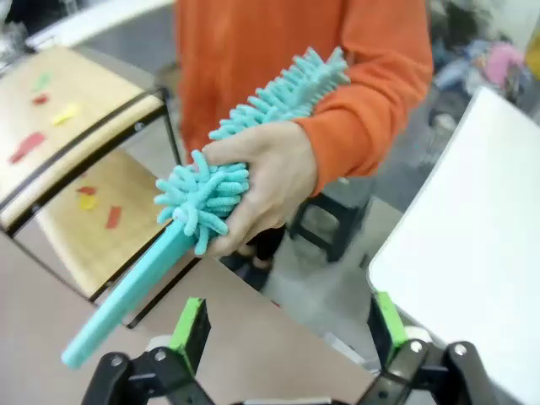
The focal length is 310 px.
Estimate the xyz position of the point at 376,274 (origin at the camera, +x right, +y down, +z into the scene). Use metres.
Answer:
(0.205, 0.113, 0.517)

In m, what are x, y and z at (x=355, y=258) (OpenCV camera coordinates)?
(0.431, 0.218, 1.364)

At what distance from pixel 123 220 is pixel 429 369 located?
44.7cm

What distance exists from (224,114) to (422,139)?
5.222 feet

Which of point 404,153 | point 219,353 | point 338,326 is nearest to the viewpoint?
point 219,353

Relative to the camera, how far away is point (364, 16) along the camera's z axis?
0.32 m

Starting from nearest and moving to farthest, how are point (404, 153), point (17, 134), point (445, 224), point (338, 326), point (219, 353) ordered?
point (17, 134)
point (219, 353)
point (445, 224)
point (338, 326)
point (404, 153)

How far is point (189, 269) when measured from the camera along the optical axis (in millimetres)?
565

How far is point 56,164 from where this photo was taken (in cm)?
26.5

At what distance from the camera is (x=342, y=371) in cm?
44.2

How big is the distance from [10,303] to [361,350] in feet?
4.01

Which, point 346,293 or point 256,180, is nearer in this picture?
point 256,180

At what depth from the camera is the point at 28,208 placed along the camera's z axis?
240 mm

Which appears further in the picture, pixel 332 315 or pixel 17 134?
pixel 332 315

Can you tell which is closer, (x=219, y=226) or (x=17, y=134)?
(x=219, y=226)

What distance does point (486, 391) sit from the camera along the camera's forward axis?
61mm

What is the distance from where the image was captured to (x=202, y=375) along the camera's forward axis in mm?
456

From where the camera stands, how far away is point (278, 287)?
51.79 inches

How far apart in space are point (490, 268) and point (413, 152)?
1.32 m

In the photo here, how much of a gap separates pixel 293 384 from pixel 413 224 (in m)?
0.38

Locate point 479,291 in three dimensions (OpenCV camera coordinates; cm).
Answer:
(42.6, 15.7, 48.2)

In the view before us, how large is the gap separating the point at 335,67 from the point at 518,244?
0.60m

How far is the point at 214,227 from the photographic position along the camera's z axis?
22.5 centimetres
